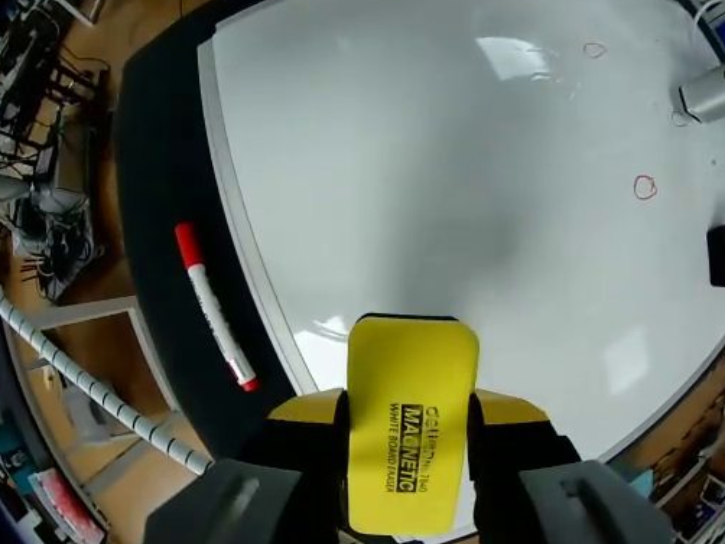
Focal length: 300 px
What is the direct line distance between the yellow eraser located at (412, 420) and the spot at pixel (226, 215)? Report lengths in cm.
20.1 centimeters.
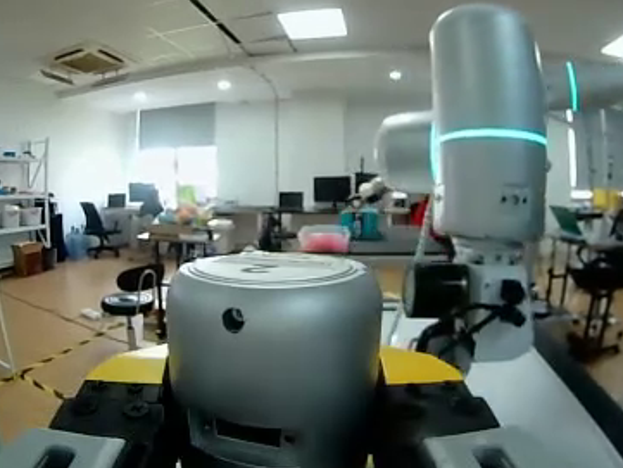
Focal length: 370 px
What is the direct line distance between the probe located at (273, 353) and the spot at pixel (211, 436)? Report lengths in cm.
2.8 centimeters.
